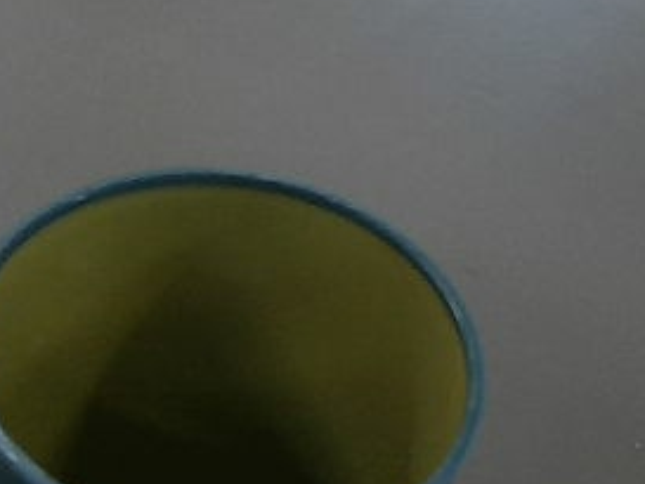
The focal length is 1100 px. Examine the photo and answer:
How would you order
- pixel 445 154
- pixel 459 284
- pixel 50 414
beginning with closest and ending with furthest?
pixel 50 414
pixel 459 284
pixel 445 154

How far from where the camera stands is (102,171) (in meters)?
0.371

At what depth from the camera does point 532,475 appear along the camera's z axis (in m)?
0.302

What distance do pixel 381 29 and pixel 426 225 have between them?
0.516 feet

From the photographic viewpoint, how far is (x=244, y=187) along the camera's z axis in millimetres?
205

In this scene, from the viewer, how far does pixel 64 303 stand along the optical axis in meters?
0.197

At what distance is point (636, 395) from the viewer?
33.9cm

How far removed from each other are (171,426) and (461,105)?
271 mm

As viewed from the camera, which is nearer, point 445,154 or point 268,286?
point 268,286

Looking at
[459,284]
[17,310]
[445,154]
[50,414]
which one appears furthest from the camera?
[445,154]

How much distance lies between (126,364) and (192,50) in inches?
10.18

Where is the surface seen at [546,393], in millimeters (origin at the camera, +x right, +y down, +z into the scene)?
(65, 44, 330)

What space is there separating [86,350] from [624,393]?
18.9 cm

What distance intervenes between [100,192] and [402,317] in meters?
0.059

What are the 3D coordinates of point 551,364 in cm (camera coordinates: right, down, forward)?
(6.9, 3.7, 34.1)

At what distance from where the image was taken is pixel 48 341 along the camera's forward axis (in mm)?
197

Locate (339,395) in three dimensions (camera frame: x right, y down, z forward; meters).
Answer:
(0.003, 0.030, 0.218)

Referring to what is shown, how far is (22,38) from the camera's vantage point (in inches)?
16.93

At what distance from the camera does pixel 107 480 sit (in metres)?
0.227

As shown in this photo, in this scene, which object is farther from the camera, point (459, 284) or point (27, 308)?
point (459, 284)

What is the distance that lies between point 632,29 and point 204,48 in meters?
0.246

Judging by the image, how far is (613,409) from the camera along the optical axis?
1.083 ft
